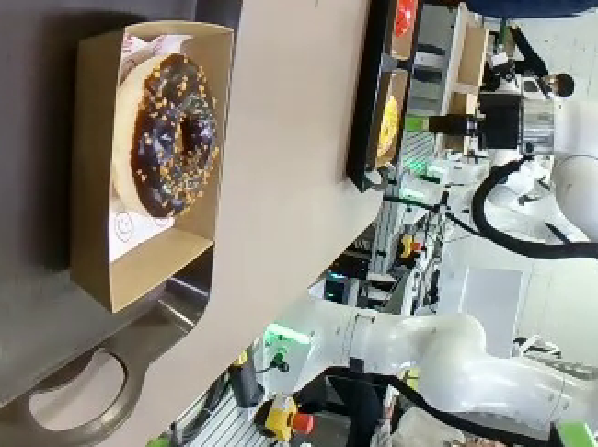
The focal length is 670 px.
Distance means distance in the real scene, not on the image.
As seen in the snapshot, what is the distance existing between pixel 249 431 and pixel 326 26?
30.70 inches

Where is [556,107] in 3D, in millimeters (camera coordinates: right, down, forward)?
(382, -176, 936)

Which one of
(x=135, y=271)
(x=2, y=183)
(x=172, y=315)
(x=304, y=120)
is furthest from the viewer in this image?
(x=304, y=120)

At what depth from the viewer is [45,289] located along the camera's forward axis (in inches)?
13.21

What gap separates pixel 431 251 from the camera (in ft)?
9.571

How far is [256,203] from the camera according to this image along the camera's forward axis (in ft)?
2.112

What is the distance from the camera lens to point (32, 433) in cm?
31.7

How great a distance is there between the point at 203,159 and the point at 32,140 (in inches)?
5.03

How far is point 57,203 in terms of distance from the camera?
0.333 m

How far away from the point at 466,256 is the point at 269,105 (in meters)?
2.258

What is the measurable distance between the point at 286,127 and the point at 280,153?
0.092ft

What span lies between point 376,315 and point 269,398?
0.859ft

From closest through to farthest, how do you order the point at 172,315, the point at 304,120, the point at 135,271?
1. the point at 135,271
2. the point at 172,315
3. the point at 304,120

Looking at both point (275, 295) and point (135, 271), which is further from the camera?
point (275, 295)

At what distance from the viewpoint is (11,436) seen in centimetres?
30.4

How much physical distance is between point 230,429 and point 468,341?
440 mm

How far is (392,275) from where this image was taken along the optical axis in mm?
2772

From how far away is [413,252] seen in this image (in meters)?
2.825

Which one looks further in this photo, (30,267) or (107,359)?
(107,359)

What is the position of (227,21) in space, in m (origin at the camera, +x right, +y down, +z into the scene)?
(-0.050, -0.135, 0.434)

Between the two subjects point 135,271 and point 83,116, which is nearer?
point 83,116

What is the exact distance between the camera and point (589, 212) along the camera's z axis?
2.941 feet

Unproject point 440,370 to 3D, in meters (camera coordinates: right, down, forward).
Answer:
(0.235, 0.248, 1.084)
